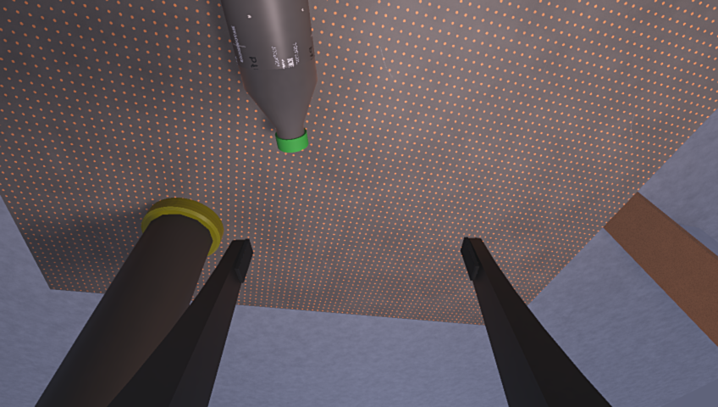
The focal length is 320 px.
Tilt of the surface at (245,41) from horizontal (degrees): 28°
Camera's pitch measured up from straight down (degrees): 39°
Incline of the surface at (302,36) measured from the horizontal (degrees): 55°
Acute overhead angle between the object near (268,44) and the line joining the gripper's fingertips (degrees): 88°
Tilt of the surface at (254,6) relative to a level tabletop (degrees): 5°
